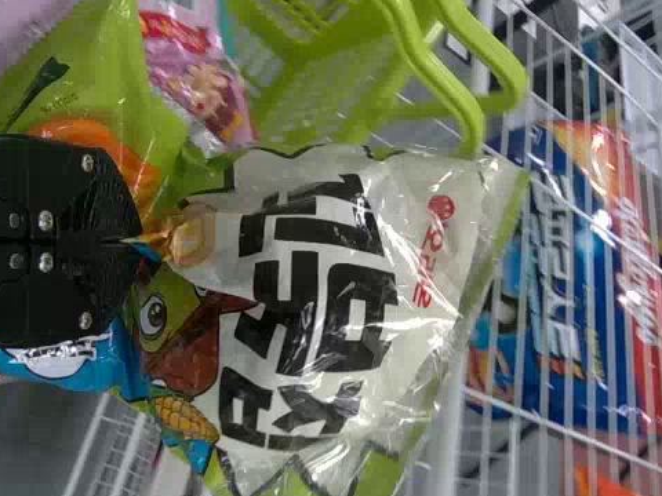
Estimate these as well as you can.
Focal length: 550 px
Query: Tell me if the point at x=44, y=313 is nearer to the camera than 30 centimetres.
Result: yep
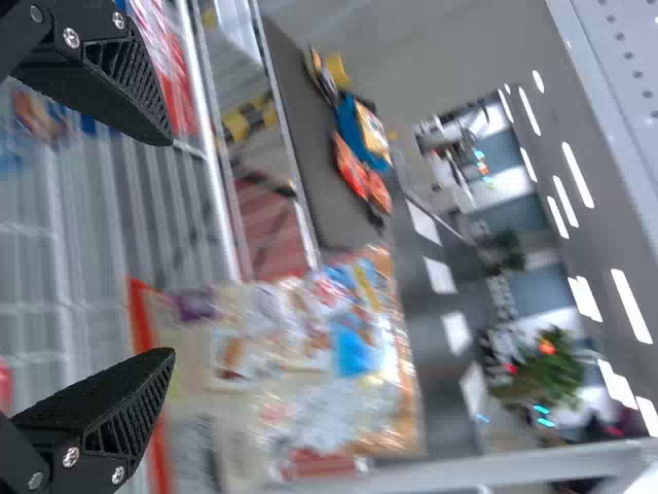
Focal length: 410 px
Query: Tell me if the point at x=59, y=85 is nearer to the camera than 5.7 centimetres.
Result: nope
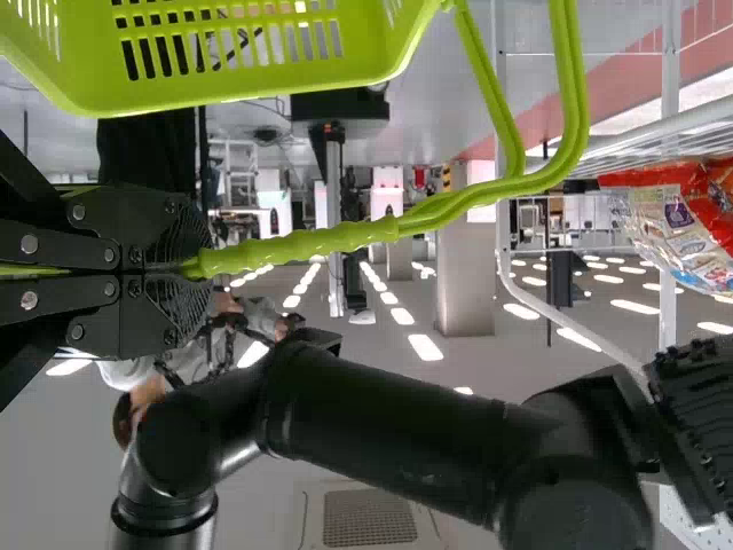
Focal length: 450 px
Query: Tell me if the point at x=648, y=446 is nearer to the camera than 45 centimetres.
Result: yep
